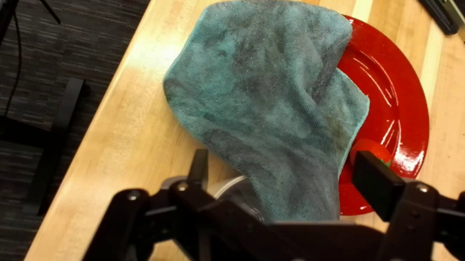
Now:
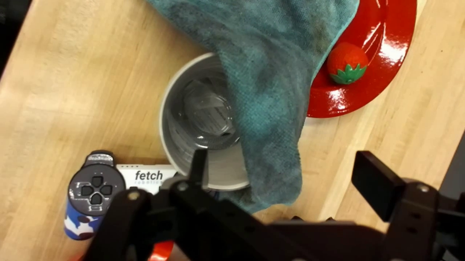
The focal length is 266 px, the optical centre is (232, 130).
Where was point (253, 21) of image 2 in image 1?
[275, 132]
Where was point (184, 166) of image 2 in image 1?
out of view
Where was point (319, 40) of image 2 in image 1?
[338, 138]
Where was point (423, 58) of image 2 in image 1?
[446, 143]
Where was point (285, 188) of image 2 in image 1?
out of view
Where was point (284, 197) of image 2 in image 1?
out of view
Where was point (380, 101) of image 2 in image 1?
hidden
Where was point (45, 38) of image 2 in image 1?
[93, 162]
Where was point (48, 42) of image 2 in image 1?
[96, 165]
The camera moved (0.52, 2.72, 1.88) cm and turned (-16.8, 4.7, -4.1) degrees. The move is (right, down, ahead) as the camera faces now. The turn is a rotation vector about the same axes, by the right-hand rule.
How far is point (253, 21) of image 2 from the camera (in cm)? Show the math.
Same point in image 1: (275, 132)
Lens distortion: small
With the camera's turn undone = (275, 132) rotated by (16.8, -4.7, 4.1) degrees = (257, 55)
Shift in y = 55 - 21 = 34 px
Pixels from centre = 55 - 130 = -75 px
Depth = (focal length × move down - pixels from centre × move ahead) / shift = (266 × 2.72 - (-75) × 1.88) / 34 = (723.52 - (-141)) / 34 = 864.52 / 34 = 25.4 cm
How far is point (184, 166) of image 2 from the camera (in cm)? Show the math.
Same point in image 1: out of view, so can't triangulate
Estimated depth ≈ 19.2 cm
